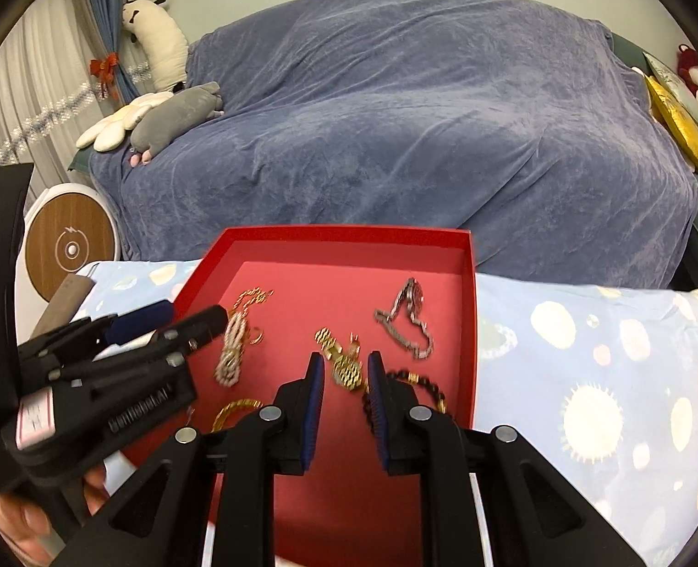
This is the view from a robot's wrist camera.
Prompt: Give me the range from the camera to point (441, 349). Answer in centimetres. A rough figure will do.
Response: 20

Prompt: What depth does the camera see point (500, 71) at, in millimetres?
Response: 629

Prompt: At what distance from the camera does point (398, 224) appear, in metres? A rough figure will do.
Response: 0.65

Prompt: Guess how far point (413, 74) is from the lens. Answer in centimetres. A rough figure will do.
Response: 71

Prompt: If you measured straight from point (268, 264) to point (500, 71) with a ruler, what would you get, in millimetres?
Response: 956

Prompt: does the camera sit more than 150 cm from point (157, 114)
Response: No

